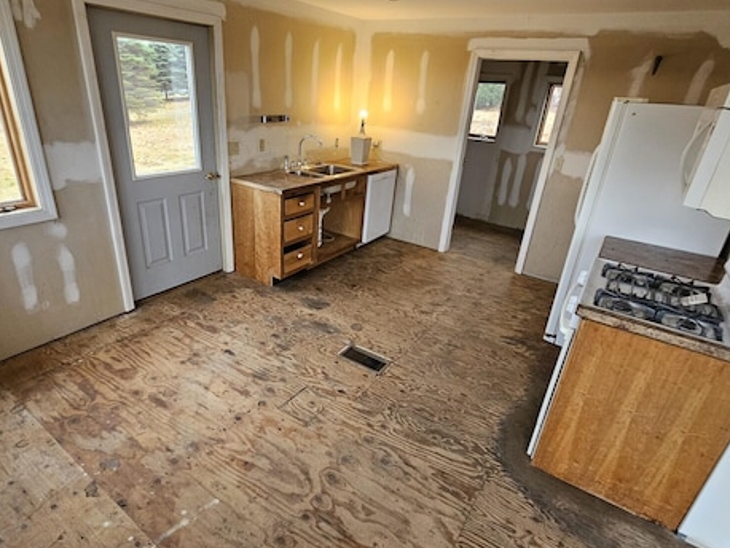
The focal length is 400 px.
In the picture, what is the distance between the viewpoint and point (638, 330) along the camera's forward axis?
165 centimetres

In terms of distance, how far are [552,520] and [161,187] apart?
3.19 meters

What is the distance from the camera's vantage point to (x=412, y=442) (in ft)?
6.93

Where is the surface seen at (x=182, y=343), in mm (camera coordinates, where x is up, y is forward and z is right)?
(-472, 2673, -1266)

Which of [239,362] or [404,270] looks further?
[404,270]

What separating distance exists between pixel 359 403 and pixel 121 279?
1.98 metres

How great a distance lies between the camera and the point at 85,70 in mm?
2300

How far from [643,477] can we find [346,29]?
14.5ft

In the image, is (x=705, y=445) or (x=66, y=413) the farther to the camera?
(x=66, y=413)

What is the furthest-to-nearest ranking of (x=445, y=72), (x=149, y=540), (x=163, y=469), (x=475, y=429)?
(x=445, y=72) → (x=475, y=429) → (x=163, y=469) → (x=149, y=540)

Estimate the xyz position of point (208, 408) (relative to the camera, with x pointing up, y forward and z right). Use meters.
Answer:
(-0.74, 2.16, -0.88)

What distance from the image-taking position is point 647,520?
186cm

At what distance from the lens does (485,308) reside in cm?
353

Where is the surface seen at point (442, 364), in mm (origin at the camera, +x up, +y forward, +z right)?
(-600, 2747, 501)

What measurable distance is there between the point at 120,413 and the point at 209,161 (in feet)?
6.85

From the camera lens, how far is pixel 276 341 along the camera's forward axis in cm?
279

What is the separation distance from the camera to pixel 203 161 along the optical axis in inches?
127

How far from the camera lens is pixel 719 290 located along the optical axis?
204cm

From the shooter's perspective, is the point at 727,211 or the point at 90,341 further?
the point at 90,341

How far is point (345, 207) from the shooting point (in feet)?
14.8

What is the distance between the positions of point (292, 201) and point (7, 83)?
191cm

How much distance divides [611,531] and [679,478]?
35 centimetres

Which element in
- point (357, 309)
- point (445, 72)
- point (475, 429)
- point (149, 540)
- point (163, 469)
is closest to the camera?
point (149, 540)
